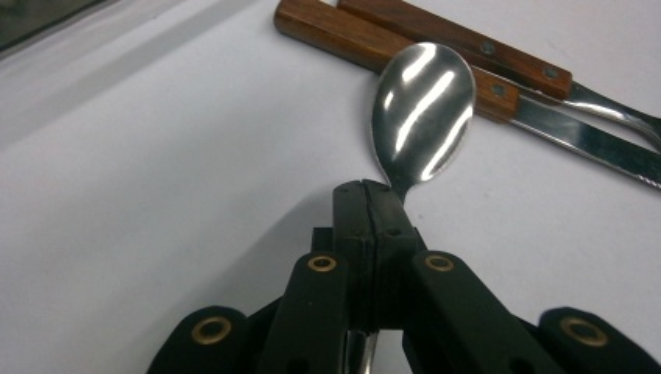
- Quick one: depth of the spot at [295, 195]?
- 0.113 metres
- Does this frame include the spoon? True or false?
- true
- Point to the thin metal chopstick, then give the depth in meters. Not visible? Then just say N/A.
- N/A
